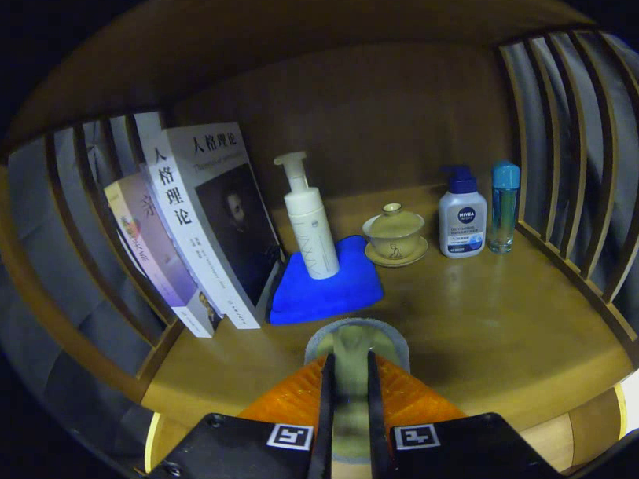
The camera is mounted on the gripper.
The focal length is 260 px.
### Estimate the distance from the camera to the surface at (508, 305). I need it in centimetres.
Approximately 21.1 centimeters.

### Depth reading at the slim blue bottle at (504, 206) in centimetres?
25.6 centimeters.

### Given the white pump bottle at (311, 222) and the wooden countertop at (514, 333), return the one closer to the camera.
The wooden countertop, it seems.

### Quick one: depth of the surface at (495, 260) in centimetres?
Approximately 28.5 centimeters.

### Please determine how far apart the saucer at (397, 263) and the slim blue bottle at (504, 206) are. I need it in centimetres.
16.3 centimeters or so.

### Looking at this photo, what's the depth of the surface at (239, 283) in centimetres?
That's 28.3 centimeters.

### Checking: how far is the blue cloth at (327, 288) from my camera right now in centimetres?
Close to 29.3 centimeters.

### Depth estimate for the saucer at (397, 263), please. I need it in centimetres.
Roughly 31.4 centimeters from the viewpoint.

